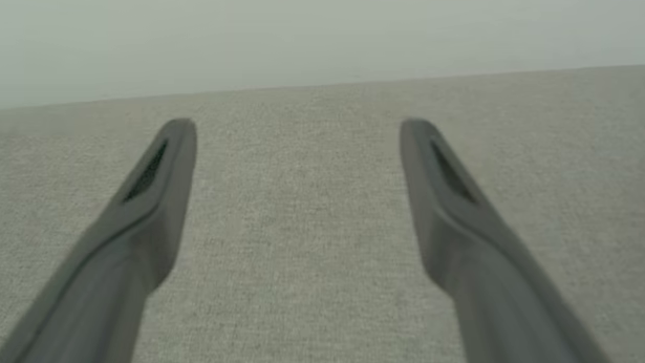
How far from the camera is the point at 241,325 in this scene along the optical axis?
262 mm

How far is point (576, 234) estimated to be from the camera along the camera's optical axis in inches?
11.63

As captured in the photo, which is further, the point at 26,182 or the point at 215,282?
the point at 26,182

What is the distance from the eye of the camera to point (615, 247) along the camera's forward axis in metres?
0.287

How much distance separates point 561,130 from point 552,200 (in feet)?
0.297

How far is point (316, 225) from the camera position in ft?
1.029

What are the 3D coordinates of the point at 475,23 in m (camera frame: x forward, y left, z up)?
(0.620, -0.186, 0.192)

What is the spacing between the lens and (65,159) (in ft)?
1.355

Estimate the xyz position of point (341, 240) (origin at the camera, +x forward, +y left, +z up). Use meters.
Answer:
(0.302, -0.010, -0.033)

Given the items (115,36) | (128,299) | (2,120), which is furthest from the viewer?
(115,36)

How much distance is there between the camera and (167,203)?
0.283 ft

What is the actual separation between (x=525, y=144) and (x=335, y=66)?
0.342 meters

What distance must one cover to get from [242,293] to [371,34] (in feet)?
1.465

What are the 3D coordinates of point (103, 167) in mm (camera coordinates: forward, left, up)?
(393, 171, 11)

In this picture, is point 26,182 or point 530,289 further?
point 26,182

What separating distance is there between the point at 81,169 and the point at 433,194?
367 mm

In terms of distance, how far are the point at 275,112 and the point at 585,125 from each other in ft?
0.804

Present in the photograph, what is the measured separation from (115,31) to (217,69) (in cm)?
14.7

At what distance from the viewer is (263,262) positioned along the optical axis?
29.3 centimetres

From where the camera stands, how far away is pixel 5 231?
1.106 feet

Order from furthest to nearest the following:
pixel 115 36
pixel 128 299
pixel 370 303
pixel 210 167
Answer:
pixel 115 36 > pixel 210 167 > pixel 370 303 > pixel 128 299

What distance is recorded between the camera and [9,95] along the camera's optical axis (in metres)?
0.736

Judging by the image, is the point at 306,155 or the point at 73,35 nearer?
the point at 306,155
